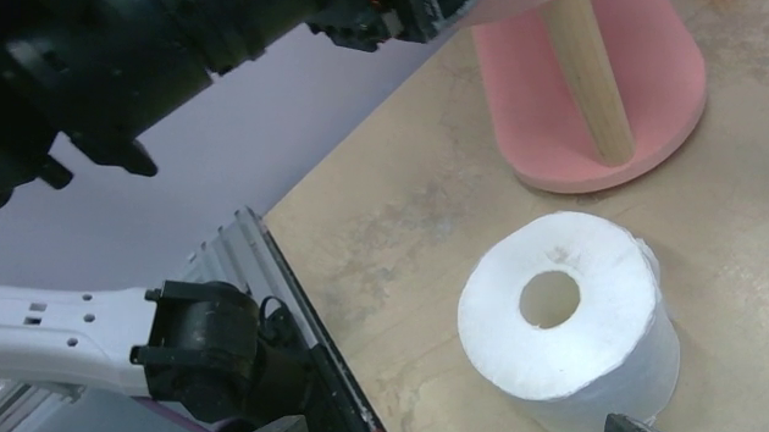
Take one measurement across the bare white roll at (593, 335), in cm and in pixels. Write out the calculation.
Actual span ≈ 14.2 cm
Edge pixels: (491, 249), (669, 398)
Apparent span = √((669 - 491)² + (398 - 249)²) = 232 px
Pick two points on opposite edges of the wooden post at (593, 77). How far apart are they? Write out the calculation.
Actual span ≈ 2.9 cm
Edge pixels: (569, 85), (612, 71)
Apparent span = √((612 - 569)² + (85 - 71)²) = 45 px
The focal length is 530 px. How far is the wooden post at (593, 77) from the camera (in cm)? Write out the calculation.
Depth = focal length × actual span / apparent span = 530 × 2.9 / 45 = 34.2 cm
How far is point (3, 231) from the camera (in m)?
0.547
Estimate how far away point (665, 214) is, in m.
0.399
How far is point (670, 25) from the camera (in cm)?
45.6
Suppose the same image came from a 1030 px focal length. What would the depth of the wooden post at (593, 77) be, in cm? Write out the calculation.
Depth = focal length × actual span / apparent span = 1030 × 2.9 / 45 = 66.4 cm
